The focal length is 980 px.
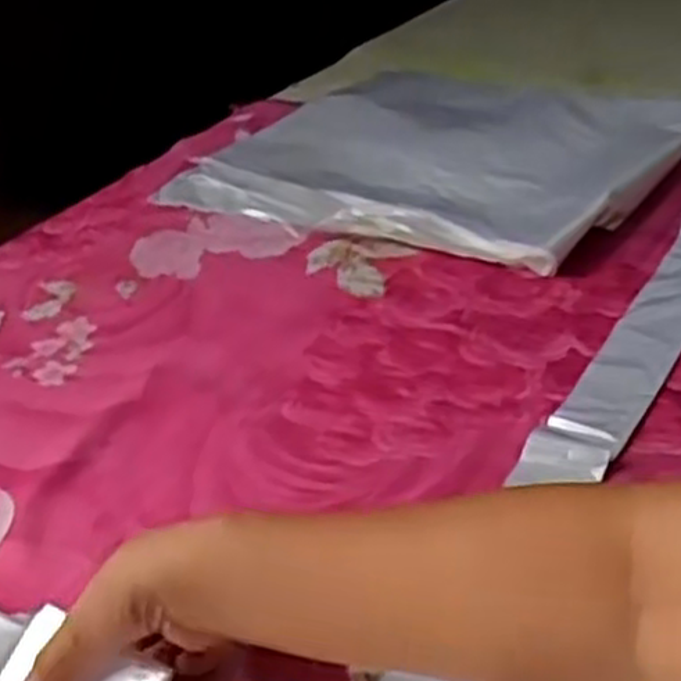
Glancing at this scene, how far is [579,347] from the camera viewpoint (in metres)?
0.702

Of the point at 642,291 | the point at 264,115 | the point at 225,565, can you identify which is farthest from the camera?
the point at 264,115

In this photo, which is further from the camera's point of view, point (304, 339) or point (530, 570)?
point (304, 339)

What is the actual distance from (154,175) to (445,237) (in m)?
0.334

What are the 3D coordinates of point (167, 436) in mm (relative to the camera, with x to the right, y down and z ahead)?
(-116, 64, 675)

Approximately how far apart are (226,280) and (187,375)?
0.121m

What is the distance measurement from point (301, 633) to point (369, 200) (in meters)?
0.526

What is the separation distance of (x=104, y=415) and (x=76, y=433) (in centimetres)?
2.3

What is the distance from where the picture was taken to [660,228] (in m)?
0.806

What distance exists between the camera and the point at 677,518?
33.0 cm

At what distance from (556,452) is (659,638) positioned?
279 mm

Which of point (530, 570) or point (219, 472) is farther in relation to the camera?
point (219, 472)

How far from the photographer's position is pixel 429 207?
0.849 meters

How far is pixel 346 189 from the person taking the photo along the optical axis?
89.9 cm

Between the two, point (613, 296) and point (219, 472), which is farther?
point (613, 296)

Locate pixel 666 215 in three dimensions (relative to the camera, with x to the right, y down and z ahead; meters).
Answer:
(0.277, -0.106, 0.815)

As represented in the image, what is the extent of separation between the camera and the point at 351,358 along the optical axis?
2.391 ft

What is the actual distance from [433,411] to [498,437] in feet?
0.179

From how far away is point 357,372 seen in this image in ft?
2.335

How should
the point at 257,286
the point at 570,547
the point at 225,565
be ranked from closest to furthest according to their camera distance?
the point at 570,547, the point at 225,565, the point at 257,286

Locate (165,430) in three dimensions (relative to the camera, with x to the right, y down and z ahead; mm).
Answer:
(-118, 60, 681)

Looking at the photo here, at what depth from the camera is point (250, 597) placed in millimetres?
415

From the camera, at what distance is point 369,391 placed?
2.274 feet
